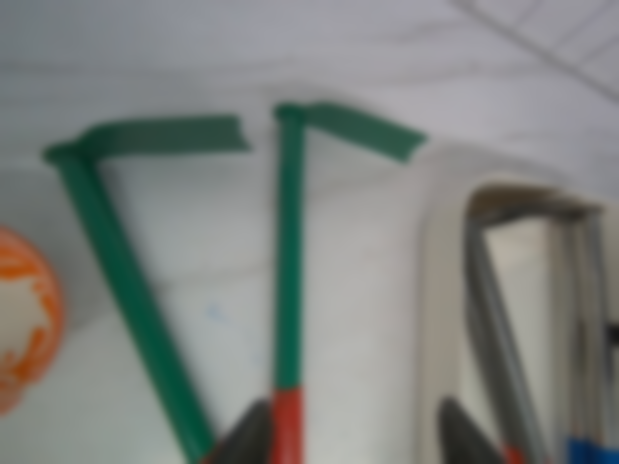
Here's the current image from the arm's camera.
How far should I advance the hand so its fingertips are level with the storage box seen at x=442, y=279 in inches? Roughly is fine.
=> 6
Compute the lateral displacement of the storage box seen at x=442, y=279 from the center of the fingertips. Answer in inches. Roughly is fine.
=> right 4
